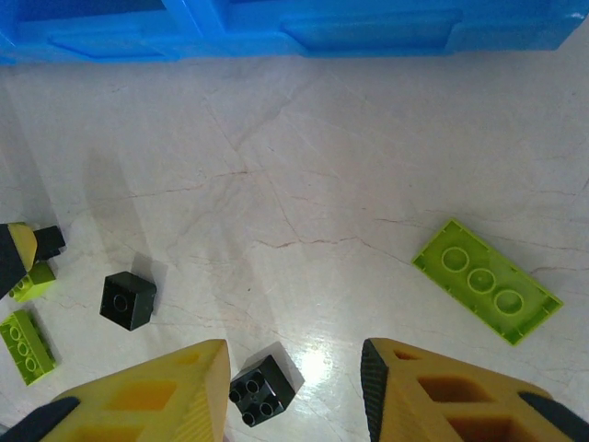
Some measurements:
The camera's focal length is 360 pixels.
**Question:** Suppose I rotate this shot 90° counterclockwise to make it portrait. Will the sorted lime brick located at (510, 301) sit higher or lower in the frame than the lime-green brick located at (40, 278)?
Options: higher | lower
**Answer:** higher

**Question:** Scanning sideways across the image, starting from which edge, left or right, would the sorted lime brick located at (510, 301) turn up later?
Options: left | right
**Answer:** left

